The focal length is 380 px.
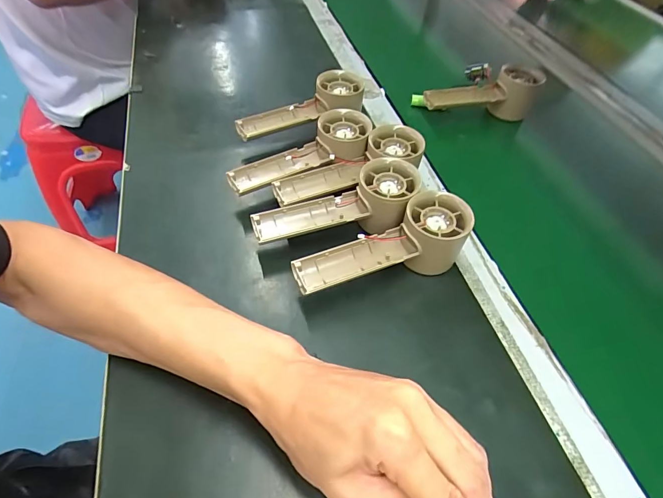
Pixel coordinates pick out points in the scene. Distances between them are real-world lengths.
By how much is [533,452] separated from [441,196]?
0.206 meters

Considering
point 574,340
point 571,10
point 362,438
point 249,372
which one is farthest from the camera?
point 571,10

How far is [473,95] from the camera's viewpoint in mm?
521

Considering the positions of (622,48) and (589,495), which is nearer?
(589,495)

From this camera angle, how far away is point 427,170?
43.4 centimetres

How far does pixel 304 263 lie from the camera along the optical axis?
0.316m

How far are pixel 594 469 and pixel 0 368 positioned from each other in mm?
727

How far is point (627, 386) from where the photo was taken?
2.165 feet

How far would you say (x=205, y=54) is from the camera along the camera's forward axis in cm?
59.9

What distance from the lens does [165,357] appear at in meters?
0.243

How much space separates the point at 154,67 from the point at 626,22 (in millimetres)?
1224

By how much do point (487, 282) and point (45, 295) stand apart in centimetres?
35.3

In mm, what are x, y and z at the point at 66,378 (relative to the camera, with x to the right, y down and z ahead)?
(-411, 201, 589)

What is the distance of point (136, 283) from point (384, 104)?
16.00 inches

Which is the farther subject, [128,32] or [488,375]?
[128,32]

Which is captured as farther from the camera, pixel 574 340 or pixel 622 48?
pixel 622 48

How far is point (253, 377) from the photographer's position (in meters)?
0.216

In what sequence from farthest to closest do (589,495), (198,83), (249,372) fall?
1. (198,83)
2. (589,495)
3. (249,372)

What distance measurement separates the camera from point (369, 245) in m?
0.333

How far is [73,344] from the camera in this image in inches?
23.44

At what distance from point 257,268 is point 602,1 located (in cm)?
116.0

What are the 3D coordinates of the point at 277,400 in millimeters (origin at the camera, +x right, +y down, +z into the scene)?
(-29, 82, 205)

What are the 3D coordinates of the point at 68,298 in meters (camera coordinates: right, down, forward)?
(-0.179, 0.033, 0.258)
